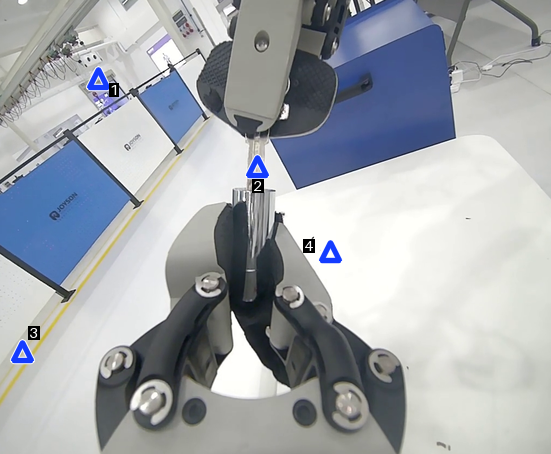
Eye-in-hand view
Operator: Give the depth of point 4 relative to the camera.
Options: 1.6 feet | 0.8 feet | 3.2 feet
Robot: 1.6 feet
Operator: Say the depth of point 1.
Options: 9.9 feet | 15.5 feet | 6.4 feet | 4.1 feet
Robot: 15.5 feet
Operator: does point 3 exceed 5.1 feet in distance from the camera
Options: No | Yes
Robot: Yes
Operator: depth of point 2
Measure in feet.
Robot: 0.4 feet
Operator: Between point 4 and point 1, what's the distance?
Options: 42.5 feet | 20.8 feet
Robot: 20.8 feet
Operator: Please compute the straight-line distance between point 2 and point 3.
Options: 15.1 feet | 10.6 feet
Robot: 10.6 feet
